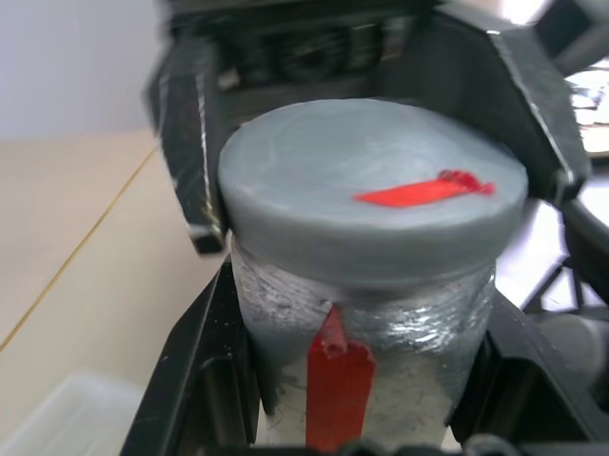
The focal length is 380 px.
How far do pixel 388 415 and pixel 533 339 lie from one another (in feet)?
0.089

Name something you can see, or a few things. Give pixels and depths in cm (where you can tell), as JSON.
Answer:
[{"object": "jar", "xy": [400, 381], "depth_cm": 5.8}, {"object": "box", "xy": [67, 418]}]

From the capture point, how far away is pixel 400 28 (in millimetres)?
91

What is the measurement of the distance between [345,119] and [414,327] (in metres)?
0.037

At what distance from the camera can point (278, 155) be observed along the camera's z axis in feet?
0.192

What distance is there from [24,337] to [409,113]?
1.107 feet

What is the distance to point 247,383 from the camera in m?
0.064

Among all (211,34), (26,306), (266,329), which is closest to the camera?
(266,329)

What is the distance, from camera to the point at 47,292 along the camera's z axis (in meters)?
0.325

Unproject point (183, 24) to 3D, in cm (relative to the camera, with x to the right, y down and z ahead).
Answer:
(-2.7, -4.6, 8.2)

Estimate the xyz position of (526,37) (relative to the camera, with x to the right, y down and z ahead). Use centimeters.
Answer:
(3.8, -3.3, 6.3)

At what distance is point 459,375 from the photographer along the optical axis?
6.1 centimetres

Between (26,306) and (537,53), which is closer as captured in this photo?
(537,53)

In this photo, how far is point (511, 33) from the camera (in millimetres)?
64

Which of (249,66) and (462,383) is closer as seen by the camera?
(462,383)

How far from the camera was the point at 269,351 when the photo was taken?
62mm

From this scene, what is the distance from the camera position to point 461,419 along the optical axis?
6.8 cm

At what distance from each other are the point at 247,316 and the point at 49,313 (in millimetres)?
321
